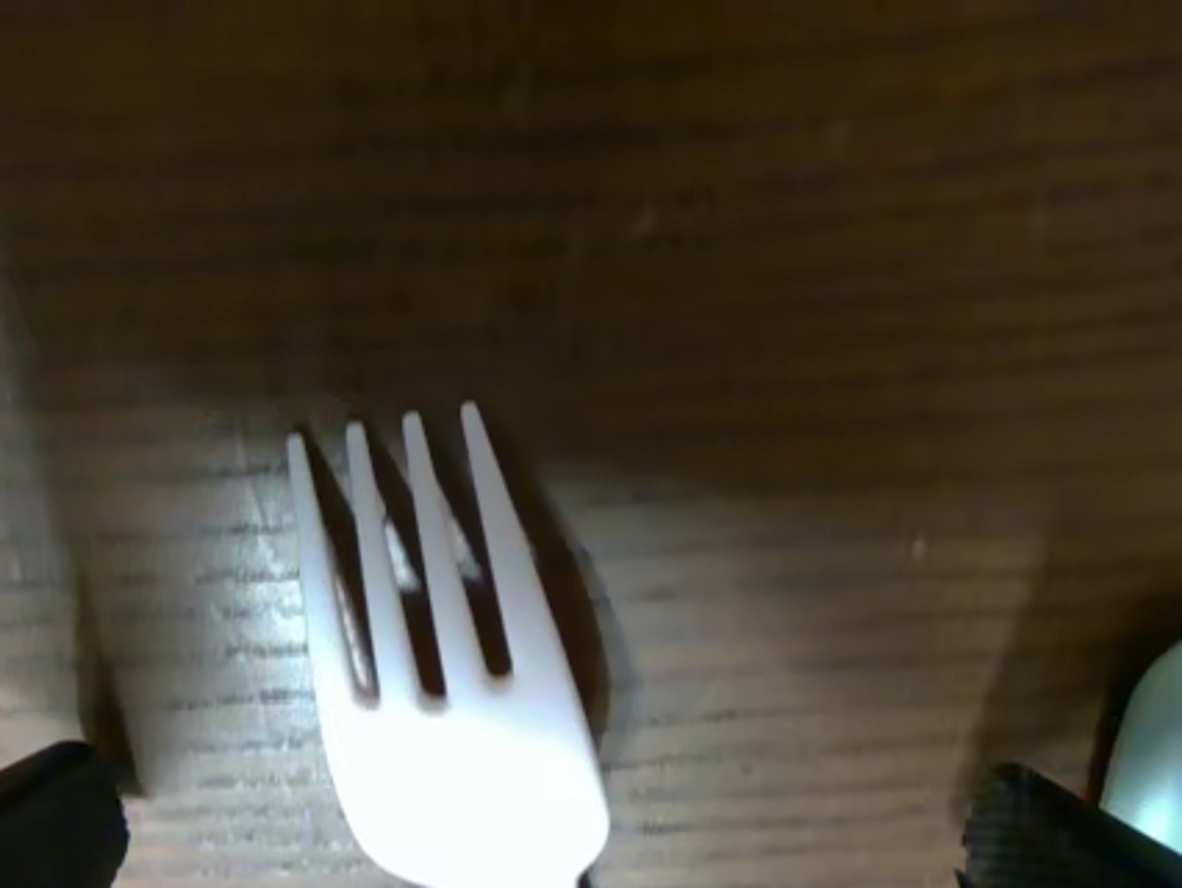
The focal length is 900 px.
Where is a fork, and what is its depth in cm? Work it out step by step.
Pixel: (467, 767)
Edge pixels: (326, 745), (575, 688)
Size in pixels = sqrt((575 - 326)**2 + (745 - 688)**2) = 255 px
Actual size ~ 2.6 cm
Depth = focal length * actual size / size in pixels = 900 * 2.6 / 255 = 9.2 cm
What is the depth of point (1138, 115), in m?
0.07
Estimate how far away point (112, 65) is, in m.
0.07
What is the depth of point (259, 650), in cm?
9.1
